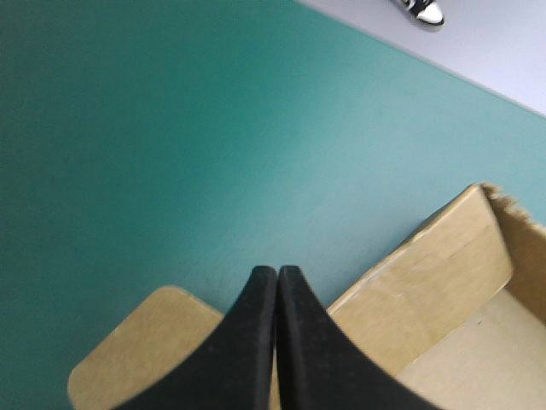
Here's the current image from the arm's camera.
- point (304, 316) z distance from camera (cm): 9
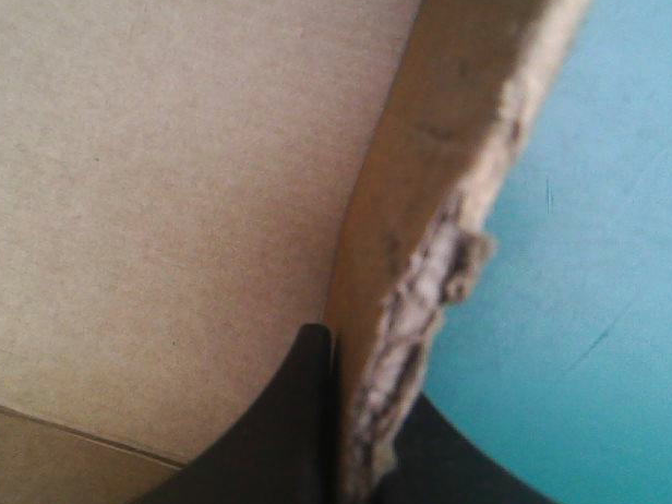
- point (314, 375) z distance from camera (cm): 10
